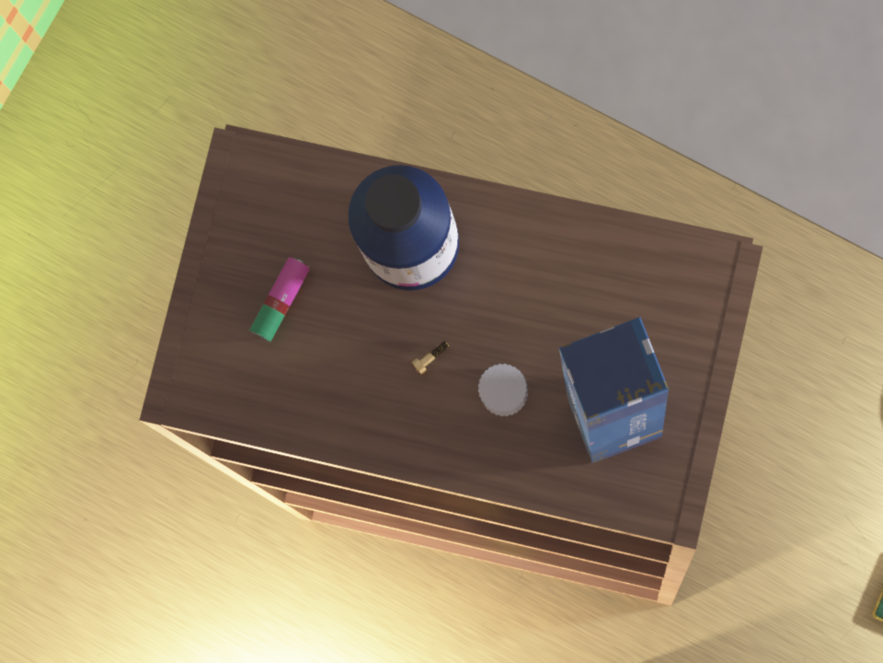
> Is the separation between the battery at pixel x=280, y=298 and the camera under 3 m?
yes
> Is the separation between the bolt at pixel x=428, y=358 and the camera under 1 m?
no
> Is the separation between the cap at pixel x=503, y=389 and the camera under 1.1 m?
no
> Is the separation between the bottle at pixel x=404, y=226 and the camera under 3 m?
yes
